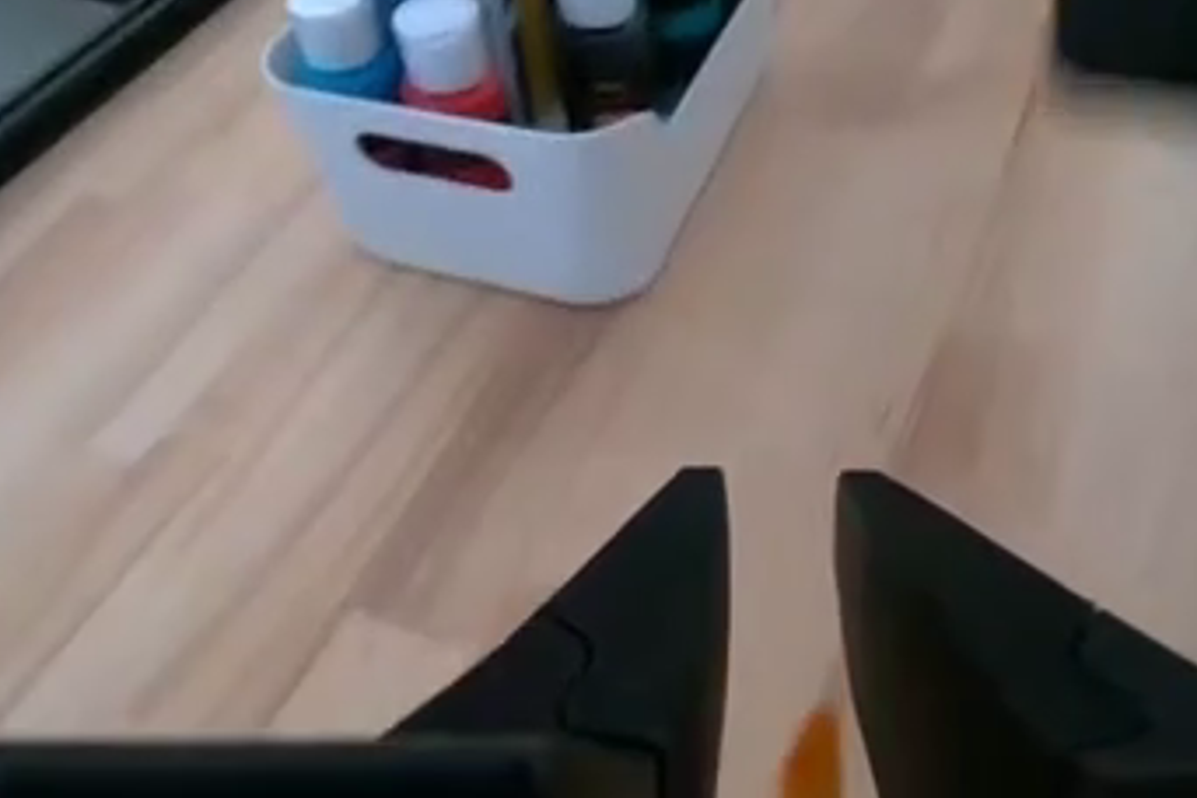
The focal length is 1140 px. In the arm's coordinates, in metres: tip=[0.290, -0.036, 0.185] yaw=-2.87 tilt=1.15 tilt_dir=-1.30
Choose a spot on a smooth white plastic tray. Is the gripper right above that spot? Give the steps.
Smooth white plastic tray: at (568, 236)
Where the gripper would land: below the picture
Offset right in the picture ≈ -0.049 m
Offset up in the picture ≈ 0.231 m
Picture right, in the arm's axes = (cos(yaw), sin(yaw)) = (cos(-2.87), sin(-2.87)) = (-0.963, -0.268)
Picture up, in the arm's axes = (-sin(yaw), cos(yaw)) = (0.268, -0.963)
Move = offset right × picture right + offset up × picture up = -0.049 × (-0.963, -0.268) + 0.231 × (0.268, -0.963) = (0.109, -0.209) m
Goal = tip + move = (0.290, -0.036) + (0.109, -0.209) = (0.399, -0.245) m
Distance to move = √(0.109² + (-0.209)²) = 0.236 m
Lined up (within 0.02 m)? 0.236 ≥ 0.02, so no
